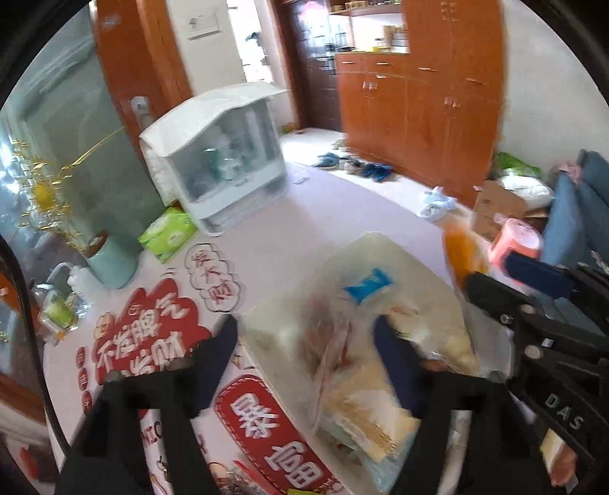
In this image, the depth of point (311, 336) is roughly 30 cm.
As far as I can tell, point (325, 225) is 47 cm from the camera.
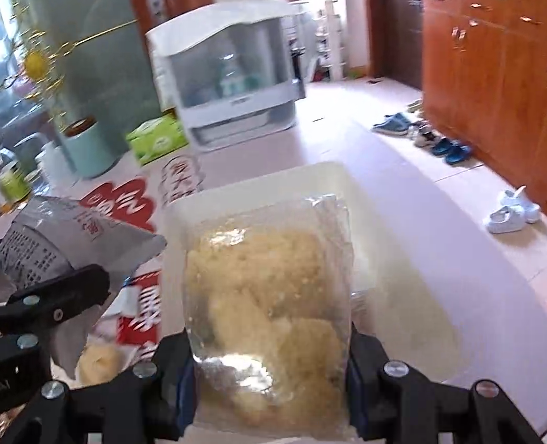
In this image, the depth of point (313, 212) is roughly 11 cm.
As far as I can tell, point (134, 141) is 63 cm from the camera.
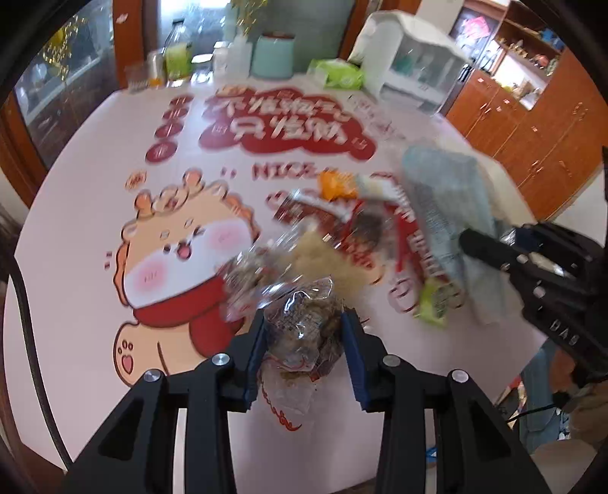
In this image, the depth of point (445, 354) is roughly 22 cm.
As far as I can tell, point (392, 195) is 30 cm from the camera.
